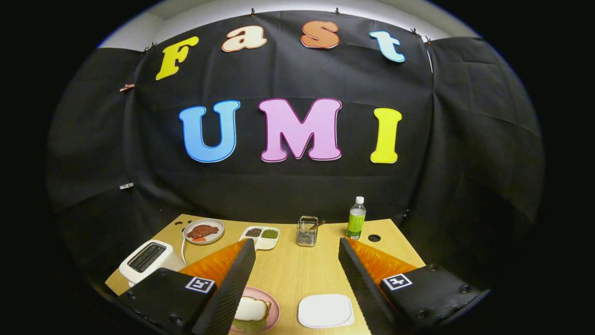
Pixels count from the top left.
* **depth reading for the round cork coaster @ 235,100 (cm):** no round cork coaster visible
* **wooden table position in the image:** 293,273
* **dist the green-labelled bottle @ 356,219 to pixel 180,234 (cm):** 76.6
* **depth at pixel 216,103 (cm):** 67.9
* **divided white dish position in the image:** 261,236
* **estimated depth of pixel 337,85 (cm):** 66.4
